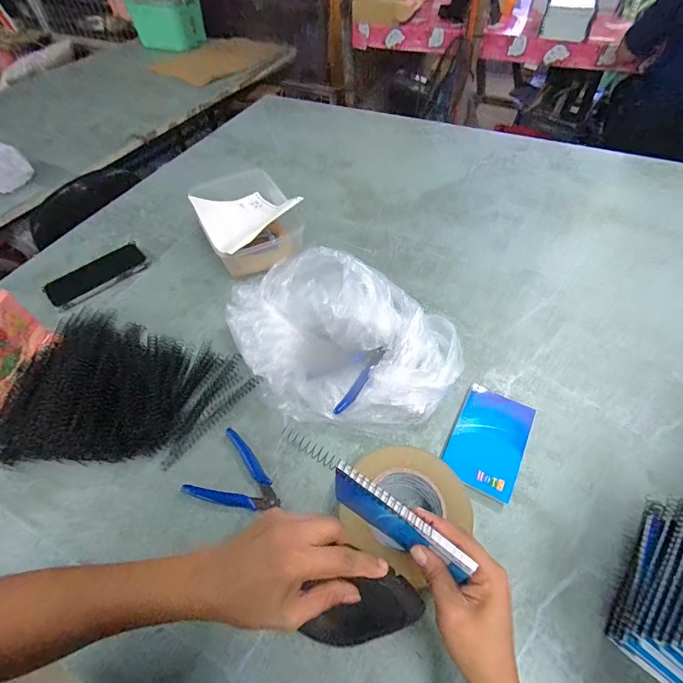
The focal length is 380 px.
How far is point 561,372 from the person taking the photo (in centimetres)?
52.4

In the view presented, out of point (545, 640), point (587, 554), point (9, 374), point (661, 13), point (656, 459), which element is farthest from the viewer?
point (661, 13)

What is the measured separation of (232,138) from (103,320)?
2.081 feet

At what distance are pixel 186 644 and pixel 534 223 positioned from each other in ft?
2.742

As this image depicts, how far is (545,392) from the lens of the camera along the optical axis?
50.8 cm

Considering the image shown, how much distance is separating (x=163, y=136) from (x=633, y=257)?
161.7 cm

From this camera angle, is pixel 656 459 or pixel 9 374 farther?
pixel 9 374

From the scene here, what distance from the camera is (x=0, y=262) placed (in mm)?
1244

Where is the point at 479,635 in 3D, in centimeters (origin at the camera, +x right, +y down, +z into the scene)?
(9.8, 20.8, 26.6)

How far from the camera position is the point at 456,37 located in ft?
4.997

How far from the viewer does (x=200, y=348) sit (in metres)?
0.550

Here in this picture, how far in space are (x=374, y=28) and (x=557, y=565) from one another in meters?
2.166

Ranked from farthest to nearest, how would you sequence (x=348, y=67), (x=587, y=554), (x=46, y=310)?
1. (x=348, y=67)
2. (x=46, y=310)
3. (x=587, y=554)

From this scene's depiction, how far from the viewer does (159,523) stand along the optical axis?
17.10 inches

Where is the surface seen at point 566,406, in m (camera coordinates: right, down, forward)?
(0.296, 0.086, 0.494)

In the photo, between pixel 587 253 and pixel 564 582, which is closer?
pixel 564 582

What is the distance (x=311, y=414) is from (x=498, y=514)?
0.805 feet

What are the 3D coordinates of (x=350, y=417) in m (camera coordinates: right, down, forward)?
(0.011, 0.095, 0.471)

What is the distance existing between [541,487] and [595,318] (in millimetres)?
298

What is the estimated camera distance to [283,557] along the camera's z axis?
10.29 inches

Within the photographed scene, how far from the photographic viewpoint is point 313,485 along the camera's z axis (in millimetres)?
444

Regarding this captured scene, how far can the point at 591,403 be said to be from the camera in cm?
49.6

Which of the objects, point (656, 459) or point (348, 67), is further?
point (348, 67)
